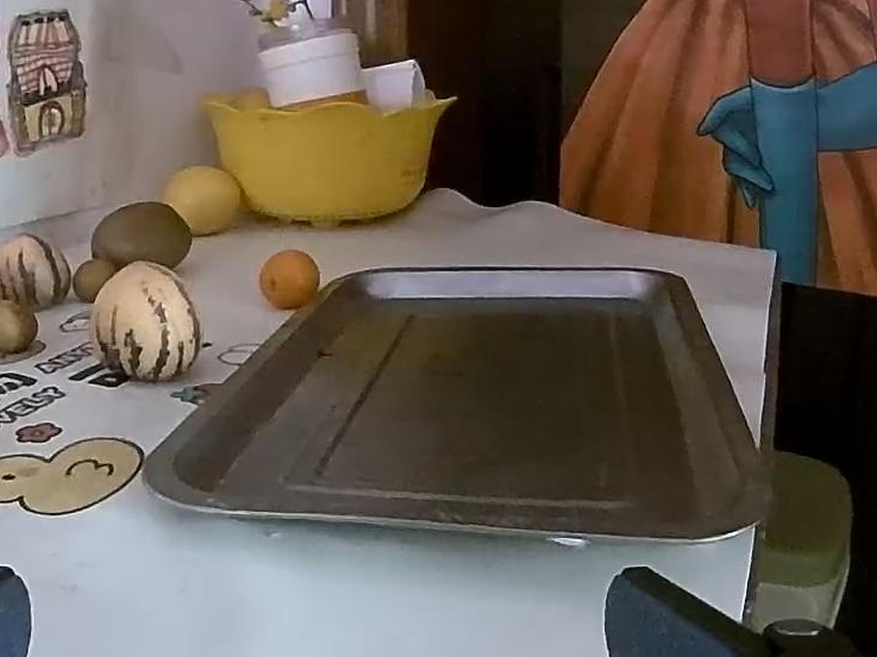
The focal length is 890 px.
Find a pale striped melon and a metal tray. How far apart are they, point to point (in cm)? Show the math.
Pale striped melon: at (144, 321), depth ≈ 39.5 cm
Metal tray: at (508, 402), depth ≈ 37.6 cm
Difference in the image plane ≈ 16.3 cm
Depth difference = 39.5 - 37.6 = 1.9 cm
Straight-line distance = √(difference in the image plane² + depth difference²) = √(16.3² + 1.9²) = 16.4 cm
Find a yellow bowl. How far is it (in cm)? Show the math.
Location: (323, 166)
Edges: (222, 155), (428, 164)
Size in pixels = √((428 - 222)² + (164 - 155)²) = 206 px
Actual size ≈ 17.0 cm
Distance from the camera = focal length × actual size / size in pixels = 890 × 17.0 / 206 = 73.4 cm
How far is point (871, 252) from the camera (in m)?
0.829
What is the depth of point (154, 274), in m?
0.408
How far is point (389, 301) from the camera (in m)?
0.525
